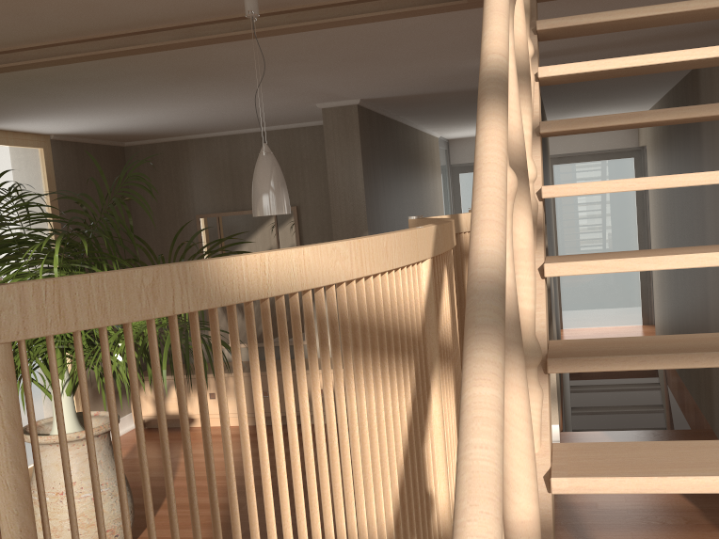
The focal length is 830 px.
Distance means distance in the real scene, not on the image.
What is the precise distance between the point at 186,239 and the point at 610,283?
525 centimetres

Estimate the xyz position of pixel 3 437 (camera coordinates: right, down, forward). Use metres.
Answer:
(-0.31, 0.15, 0.73)

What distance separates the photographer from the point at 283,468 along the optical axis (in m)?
0.95

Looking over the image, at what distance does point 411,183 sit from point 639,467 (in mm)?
6164

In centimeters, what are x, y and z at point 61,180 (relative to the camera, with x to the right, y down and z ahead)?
(-224, -67, 635)

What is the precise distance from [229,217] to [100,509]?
21.0ft

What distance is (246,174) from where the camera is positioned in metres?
7.04

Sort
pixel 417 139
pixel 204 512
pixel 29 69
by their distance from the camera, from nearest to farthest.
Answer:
pixel 29 69, pixel 204 512, pixel 417 139

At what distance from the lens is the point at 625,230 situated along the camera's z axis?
32.2ft

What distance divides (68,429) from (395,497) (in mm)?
3396

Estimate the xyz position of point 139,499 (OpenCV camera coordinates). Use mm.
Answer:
(-1360, 1428, 5147)

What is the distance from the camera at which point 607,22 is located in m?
2.55

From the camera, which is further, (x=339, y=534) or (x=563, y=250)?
(x=563, y=250)

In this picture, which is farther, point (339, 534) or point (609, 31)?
point (609, 31)

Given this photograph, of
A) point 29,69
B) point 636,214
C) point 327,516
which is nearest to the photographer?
point 327,516

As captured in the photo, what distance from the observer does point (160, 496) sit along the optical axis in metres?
5.18

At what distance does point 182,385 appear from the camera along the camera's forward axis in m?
0.84

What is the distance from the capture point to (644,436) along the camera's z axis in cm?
550

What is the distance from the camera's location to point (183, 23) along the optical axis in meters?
3.40

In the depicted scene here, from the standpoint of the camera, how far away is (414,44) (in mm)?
3869

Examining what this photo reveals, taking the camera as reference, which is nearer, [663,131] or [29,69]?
[29,69]

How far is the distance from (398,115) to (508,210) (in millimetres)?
5914

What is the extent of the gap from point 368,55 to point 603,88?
9.34ft
